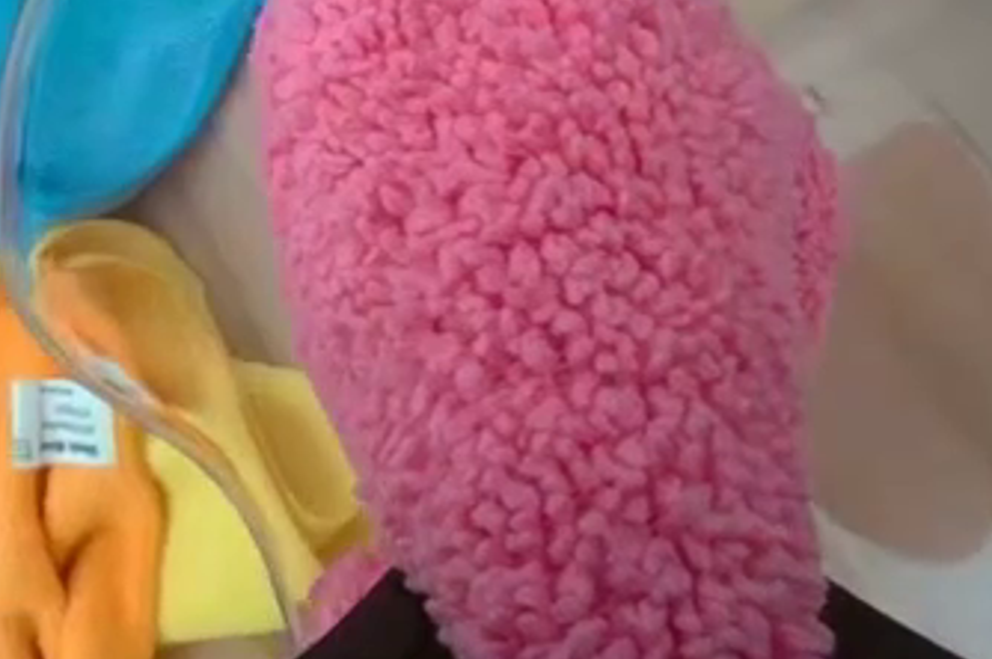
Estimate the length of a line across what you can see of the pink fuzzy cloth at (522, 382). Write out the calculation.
True span ~ 3.8 cm
Edges: (329, 405), (813, 350)
Span in the image = sqrt((813 - 329)**2 + (405 - 350)**2) = 487 px
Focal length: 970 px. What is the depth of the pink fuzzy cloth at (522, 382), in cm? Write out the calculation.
Distance from the camera = focal length * true span / span in the image = 970 * 3.8 / 487 = 7.6 cm
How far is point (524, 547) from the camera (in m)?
0.064
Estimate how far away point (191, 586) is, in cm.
24.4
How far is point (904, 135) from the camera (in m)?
0.162
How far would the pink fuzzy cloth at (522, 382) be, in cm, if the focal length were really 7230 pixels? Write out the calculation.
Distance from the camera = focal length * true span / span in the image = 7230 * 3.8 / 487 = 56.4 cm
